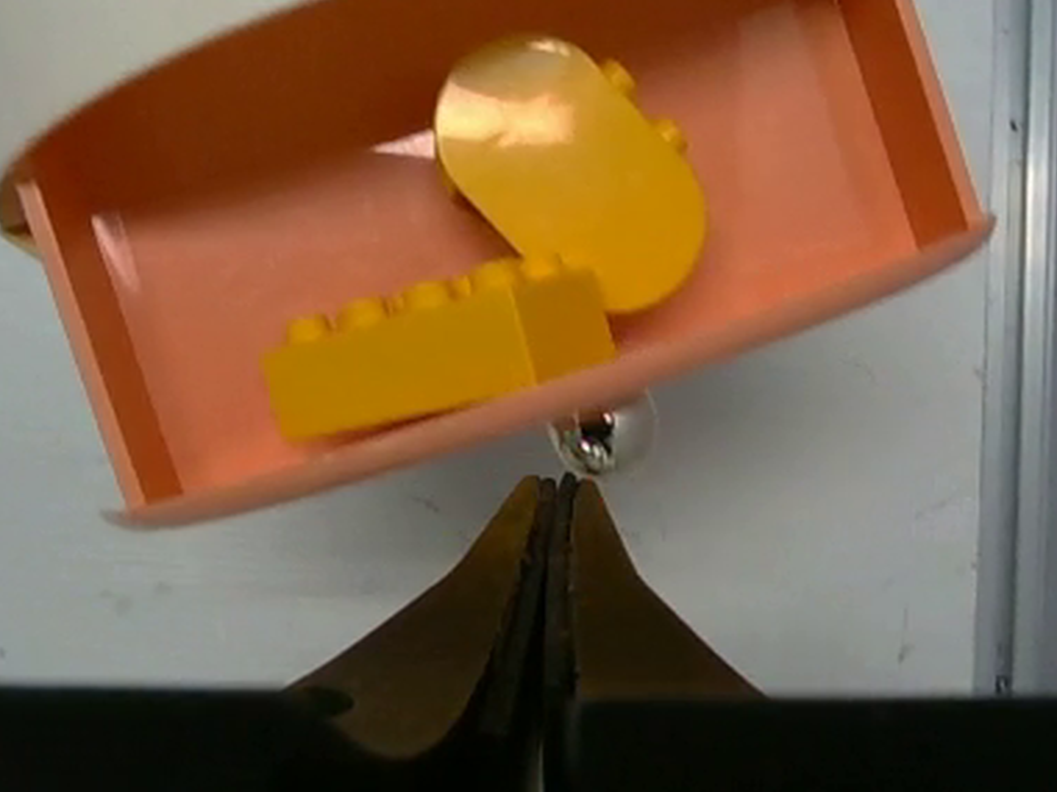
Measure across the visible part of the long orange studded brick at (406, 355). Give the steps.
Actual size ≈ 6.9 cm
Edges: (269, 395), (601, 299)
Size in the image = √((601 − 269)² + (395 − 299)²) = 346 px
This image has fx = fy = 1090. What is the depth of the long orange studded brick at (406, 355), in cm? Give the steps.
Depth = focal length × actual size ÷ size in the image = 1090 × 6.9 ÷ 346 = 21.7 cm
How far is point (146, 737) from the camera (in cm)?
3.3
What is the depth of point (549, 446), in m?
0.432
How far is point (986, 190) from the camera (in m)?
0.460
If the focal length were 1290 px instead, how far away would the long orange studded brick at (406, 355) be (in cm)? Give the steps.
Depth = focal length × actual size ÷ size in the image = 1290 × 6.9 ÷ 346 = 25.7 cm
